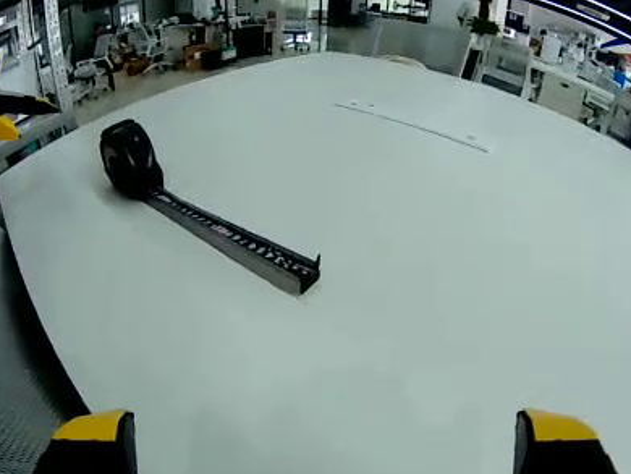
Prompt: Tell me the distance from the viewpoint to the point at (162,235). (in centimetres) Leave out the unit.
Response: 31.7

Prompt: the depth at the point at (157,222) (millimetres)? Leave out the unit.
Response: 333

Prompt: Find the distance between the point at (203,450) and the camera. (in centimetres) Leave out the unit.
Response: 16.6

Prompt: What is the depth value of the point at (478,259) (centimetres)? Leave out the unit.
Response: 30.0

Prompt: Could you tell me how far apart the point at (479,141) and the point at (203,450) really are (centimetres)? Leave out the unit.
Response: 59.1

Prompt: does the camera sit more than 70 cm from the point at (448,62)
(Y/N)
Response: Y

